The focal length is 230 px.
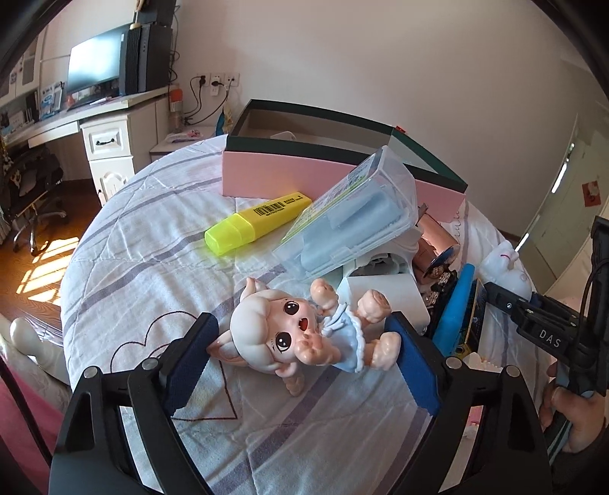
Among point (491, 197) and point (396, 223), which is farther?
point (491, 197)

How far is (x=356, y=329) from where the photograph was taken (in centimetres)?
8.9

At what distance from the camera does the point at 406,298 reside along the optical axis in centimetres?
13.0

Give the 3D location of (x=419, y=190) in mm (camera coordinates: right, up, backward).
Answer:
(131, 67, -227)

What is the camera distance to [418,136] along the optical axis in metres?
1.329

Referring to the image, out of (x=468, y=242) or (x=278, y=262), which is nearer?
(x=278, y=262)

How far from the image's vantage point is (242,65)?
971mm

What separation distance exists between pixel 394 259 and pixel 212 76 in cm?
141.1

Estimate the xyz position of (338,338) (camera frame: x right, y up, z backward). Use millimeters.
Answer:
(16, -36, -92)

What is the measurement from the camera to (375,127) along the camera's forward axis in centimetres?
39.0

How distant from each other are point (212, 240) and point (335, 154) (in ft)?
0.426

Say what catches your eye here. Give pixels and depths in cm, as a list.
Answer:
- yellow highlighter [255,221]: 16.7 cm
- bed [152,266]: 13.3 cm
- white block [402,296]: 13.0 cm
- doll [305,335]: 8.8 cm

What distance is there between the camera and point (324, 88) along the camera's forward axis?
43.69 inches

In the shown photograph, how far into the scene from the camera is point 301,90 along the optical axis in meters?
1.113

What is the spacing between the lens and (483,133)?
1.261 m

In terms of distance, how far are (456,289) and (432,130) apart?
1661 millimetres

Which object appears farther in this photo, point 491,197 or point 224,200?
point 491,197

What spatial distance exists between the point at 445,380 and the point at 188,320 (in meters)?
0.123
